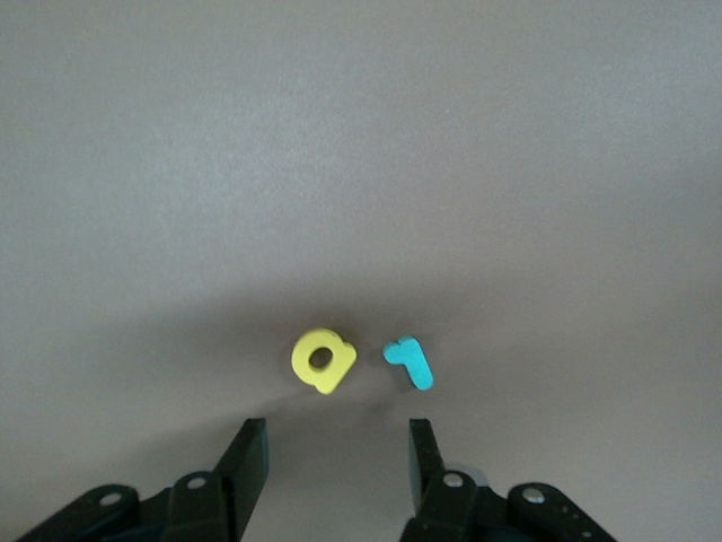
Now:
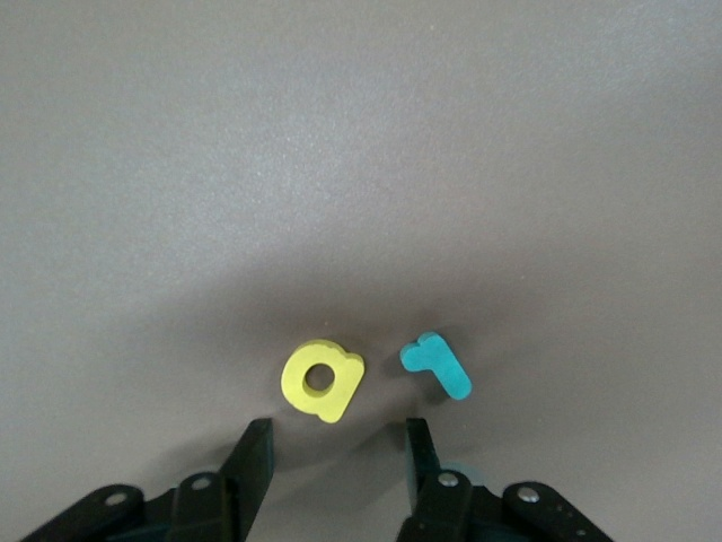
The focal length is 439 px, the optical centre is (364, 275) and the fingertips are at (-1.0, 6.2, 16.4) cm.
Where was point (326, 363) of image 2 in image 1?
[328, 347]
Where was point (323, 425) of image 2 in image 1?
[317, 395]
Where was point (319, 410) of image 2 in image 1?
[317, 382]
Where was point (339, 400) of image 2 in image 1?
[333, 377]
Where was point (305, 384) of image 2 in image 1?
[310, 361]
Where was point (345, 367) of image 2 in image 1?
[342, 352]
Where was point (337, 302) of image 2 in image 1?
[342, 302]
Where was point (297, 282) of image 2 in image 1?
[314, 283]
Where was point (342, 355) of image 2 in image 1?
[341, 343]
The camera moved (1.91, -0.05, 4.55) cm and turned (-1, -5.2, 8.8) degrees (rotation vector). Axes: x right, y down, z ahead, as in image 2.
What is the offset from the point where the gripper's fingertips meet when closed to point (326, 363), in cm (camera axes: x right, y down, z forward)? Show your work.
In image 1: (328, 347)
Lens distortion: small
Without the rotation = (328, 347) rotated by (1, 5.2, -8.8) degrees = (379, 341)
Shift in x = 379 - 326 = 53 px
Pixels from centre = 379 - 364 = 15 px
Depth = (focal length × move right - pixels from centre × move ahead) / shift = (439 × 1.91 - 15 × 4.55) / 53 = (838.49 - 68.25) / 53 = 770.24 / 53 = 14.5 cm
Right of the camera = (x - centre x) × depth / focal length = (326 - 364) × 14.5 / 439 = -1.3 cm
Down from the camera = (y - centre y) × depth / focal length = (363 - 275) × 14.5 / 439 = 2.9 cm
From the fingertips = (right, down, depth) - fingertips = (-1.3, 2.9, 14.5) - (-1.0, 6.2, 16.4) = (-0.3, -3.3, -1.9) cm
Would closing now pinch that exact spot? no
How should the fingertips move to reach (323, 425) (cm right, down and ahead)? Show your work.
In image 1: (317, 395)
Lens distortion: small
Without the rotation = (317, 395) rotated by (1, 5.2, -8.8) degrees = (375, 389)
Shift in x = 375 - 323 = 52 px
Pixels from centre = 375 - 364 = 11 px
Depth = (focal length × move right - pixels from centre × move ahead) / shift = (439 × 1.91 - 11 × 4.55) / 52 = (838.49 - 50.05) / 52 = 788.44 / 52 = 15.2 cm
Right of the camera = (x - centre x) × depth / focal length = (323 - 364) × 15.2 / 439 = -1.4 cm
Down from the camera = (y - centre y) × depth / focal length = (425 - 275) × 15.2 / 439 = 5.2 cm
From the fingertips = (right, down, depth) - fingertips = (-1.4, 5.2, 15.2) - (-1.0, 6.2, 16.4) = (-0.4, -1.0, -1.2) cm
Would closing now pinch that exact spot? maybe
